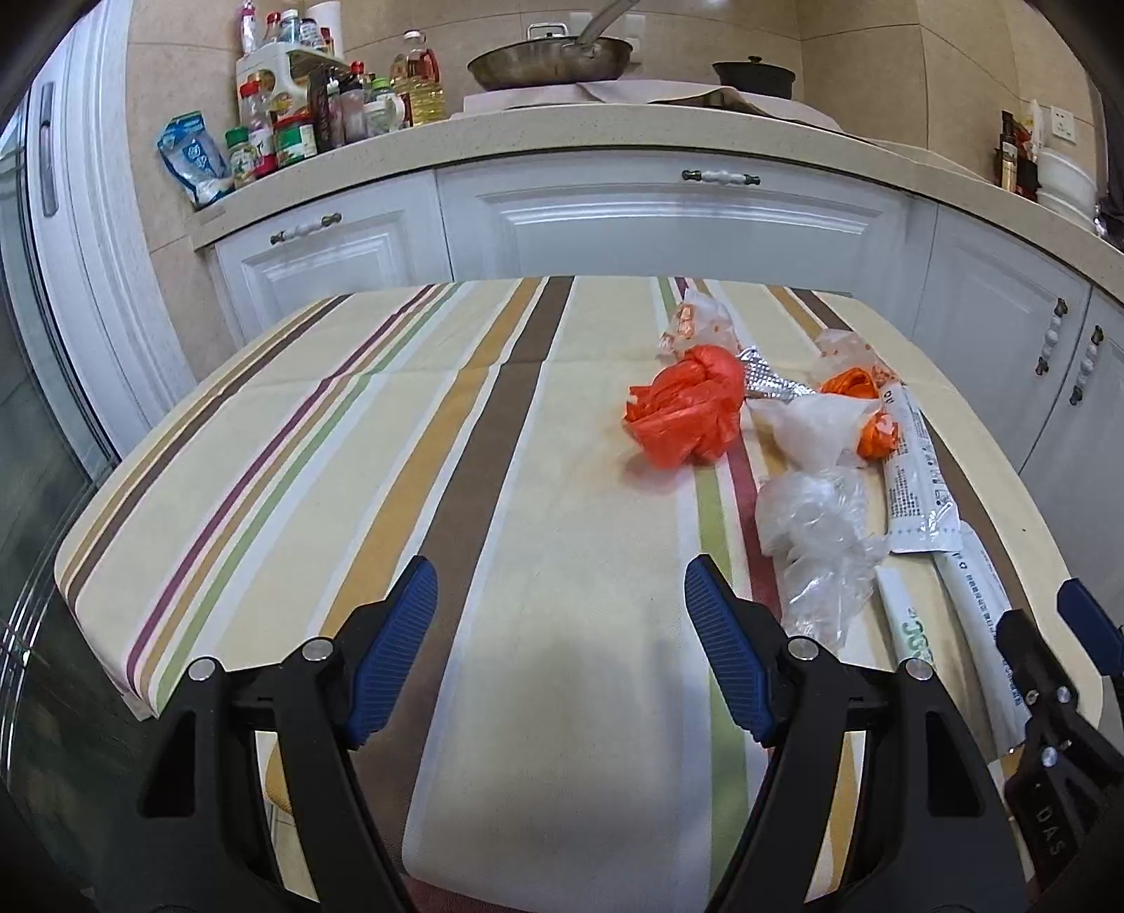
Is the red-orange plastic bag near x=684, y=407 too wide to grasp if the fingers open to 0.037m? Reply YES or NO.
YES
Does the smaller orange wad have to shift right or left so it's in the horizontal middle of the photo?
left
